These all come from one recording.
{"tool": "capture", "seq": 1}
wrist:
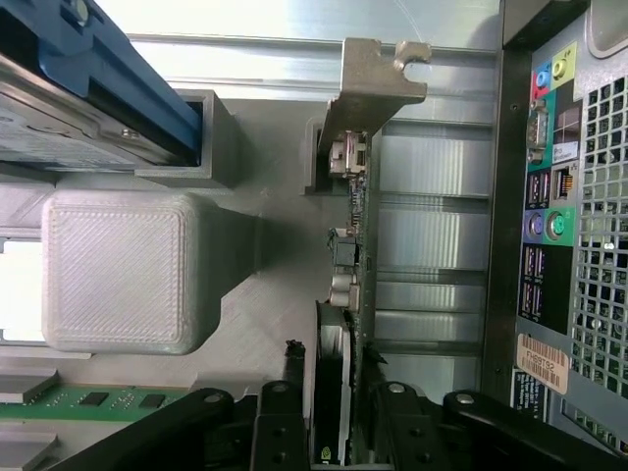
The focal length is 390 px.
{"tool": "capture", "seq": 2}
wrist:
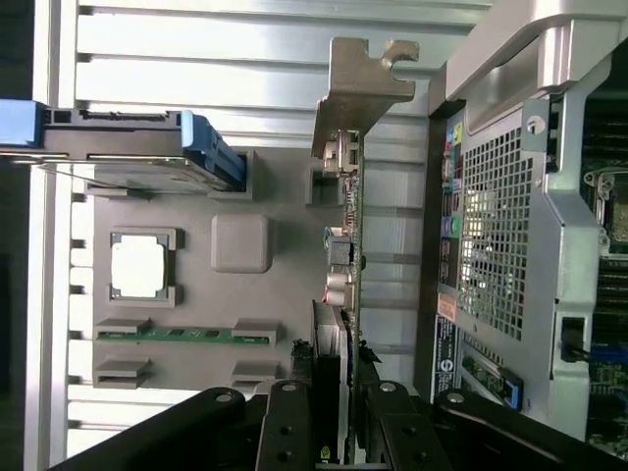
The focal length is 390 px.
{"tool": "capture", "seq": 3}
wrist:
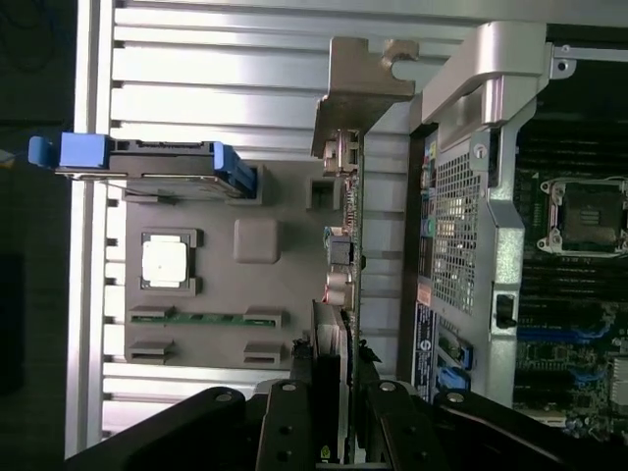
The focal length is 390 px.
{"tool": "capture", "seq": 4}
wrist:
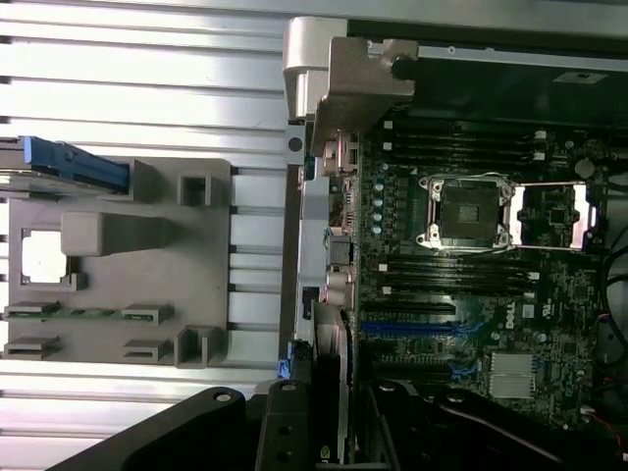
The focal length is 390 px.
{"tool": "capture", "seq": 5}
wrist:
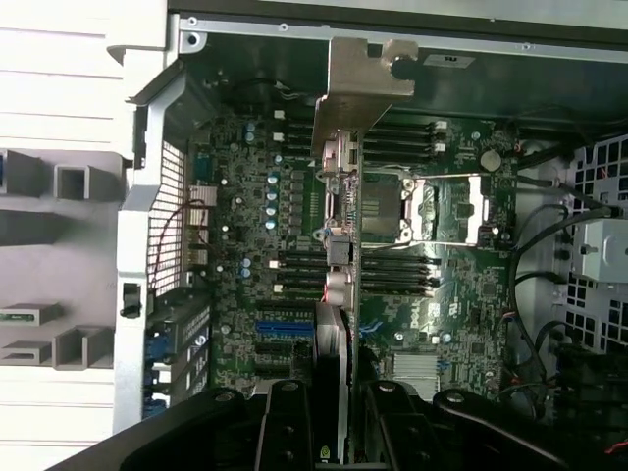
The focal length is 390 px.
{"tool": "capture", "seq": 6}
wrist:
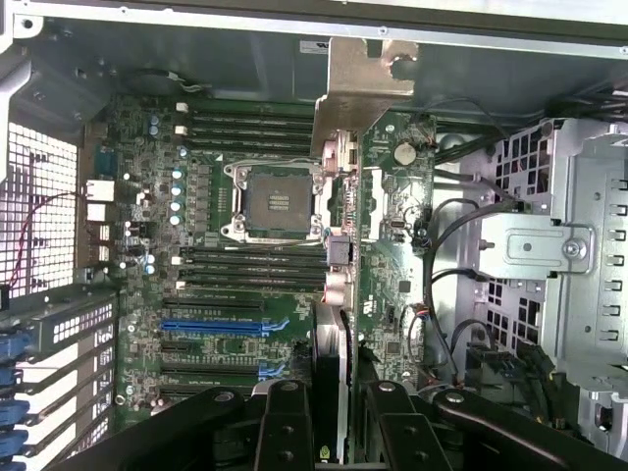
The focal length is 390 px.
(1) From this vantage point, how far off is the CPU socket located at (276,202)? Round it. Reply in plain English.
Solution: Roughly 14 inches from the viewpoint.
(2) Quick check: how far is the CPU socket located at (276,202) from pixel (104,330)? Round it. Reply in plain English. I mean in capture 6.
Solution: 7 inches or so.
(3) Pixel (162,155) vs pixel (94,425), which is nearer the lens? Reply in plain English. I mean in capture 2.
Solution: pixel (162,155)
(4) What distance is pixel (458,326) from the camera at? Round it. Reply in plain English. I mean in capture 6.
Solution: Roughly 14 inches.
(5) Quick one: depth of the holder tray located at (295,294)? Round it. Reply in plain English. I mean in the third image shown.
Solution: Approximately 15 inches.
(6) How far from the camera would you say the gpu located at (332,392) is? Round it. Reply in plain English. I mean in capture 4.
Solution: 5 inches from the camera.
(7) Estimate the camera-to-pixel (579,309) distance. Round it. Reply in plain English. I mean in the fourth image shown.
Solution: Estimated at 15 inches.
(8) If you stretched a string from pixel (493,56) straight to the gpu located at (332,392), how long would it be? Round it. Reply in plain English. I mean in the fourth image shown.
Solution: Roughly 8 inches.
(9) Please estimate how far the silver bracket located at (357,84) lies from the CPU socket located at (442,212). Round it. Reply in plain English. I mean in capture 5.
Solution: Close to 11 inches.
